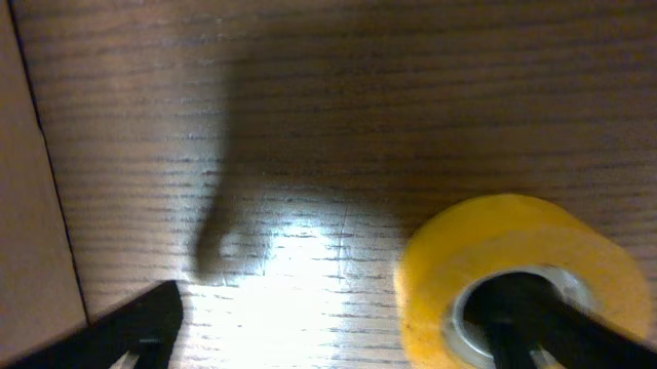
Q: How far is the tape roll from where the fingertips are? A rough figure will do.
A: 2 inches
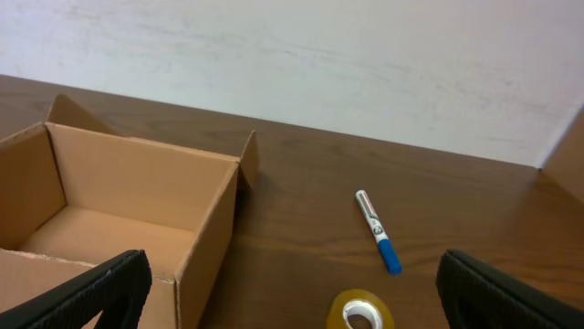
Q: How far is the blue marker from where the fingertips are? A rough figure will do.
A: 11 inches
